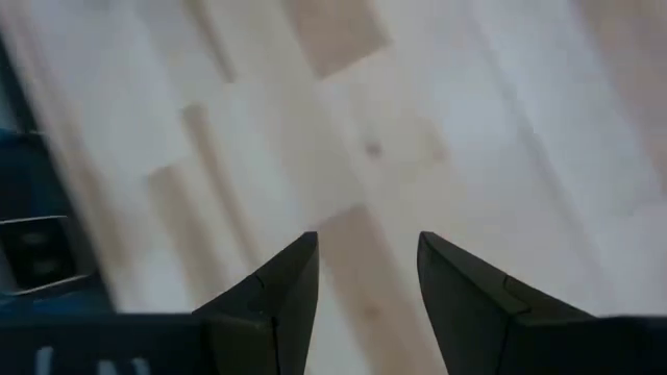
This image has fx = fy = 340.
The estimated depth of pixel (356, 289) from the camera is 196 mm.
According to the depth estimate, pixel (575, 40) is 169 mm from the camera.
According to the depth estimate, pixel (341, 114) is 195 mm from the camera.
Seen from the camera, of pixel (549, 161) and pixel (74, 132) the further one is pixel (74, 132).
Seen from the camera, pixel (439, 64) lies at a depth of 183 mm.
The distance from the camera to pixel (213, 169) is 212 mm.
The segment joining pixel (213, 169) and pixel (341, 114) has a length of 87 mm.
